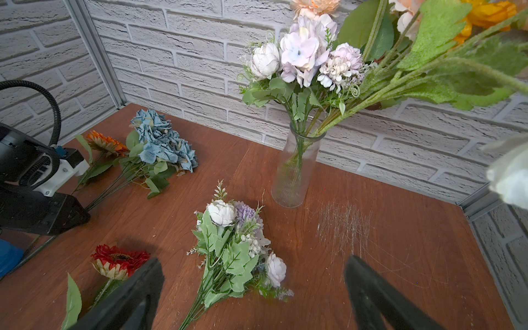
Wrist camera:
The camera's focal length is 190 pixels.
Only counting the approach direction, the vase at pixel column 296, row 166 is forward of the fingertip plane by 27.5 cm.
Horizontally, the vase at pixel column 296, row 166 is offset from the gripper to the right.
